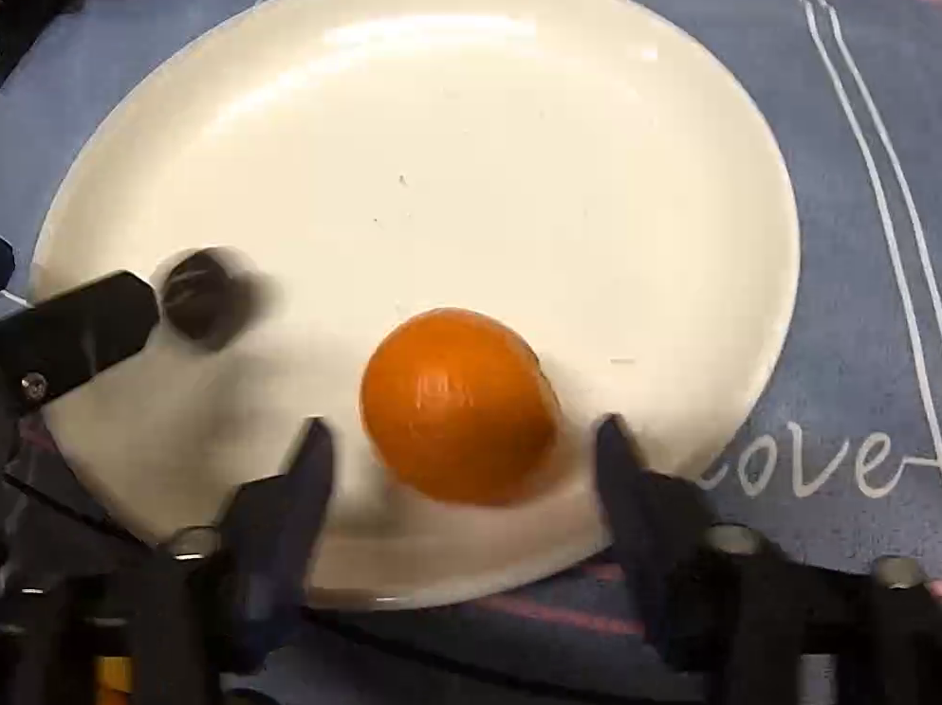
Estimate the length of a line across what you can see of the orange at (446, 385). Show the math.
True span ~ 5.1 cm
Edge pixels: (412, 316), (507, 506)
Span in the image = sqrt((507 - 412)**2 + (506 - 316)**2) = 212 px
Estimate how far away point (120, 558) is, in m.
0.14
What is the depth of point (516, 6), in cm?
23.0
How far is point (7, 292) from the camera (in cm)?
20.4
